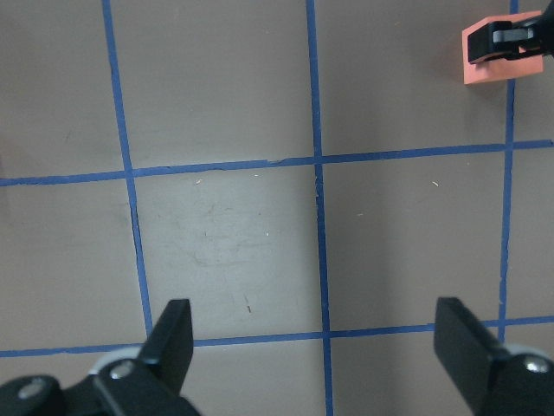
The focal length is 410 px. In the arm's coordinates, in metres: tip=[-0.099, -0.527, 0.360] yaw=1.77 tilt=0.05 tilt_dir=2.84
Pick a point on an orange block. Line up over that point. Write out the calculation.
Orange block: at (497, 69)
Going straight down, the gripper lands at: (293, 190)
Gap right in the image ~ 0.219 m
Gap up in the image ~ 0.134 m
Image right, in the arm's axes = (cos(yaw), sin(yaw)) = (cos(1.77), sin(1.77)) = (-0.198, 0.980)
Image up, in the arm's axes = (-sin(yaw), cos(yaw)) = (-0.980, -0.198)
Move = gap right * image right + gap up * image up = 0.219 * (-0.198, 0.980) + 0.134 * (-0.980, -0.198) = (-0.175, 0.188) m
Target = tip + move = (-0.099, -0.527) + (-0.175, 0.188) = (-0.274, -0.339) m
Distance to move = sqrt((-0.175)**2 + 0.188**2) = 0.257 m
Already lined up (within 0.02 m)? 0.257 >= 0.02, so no
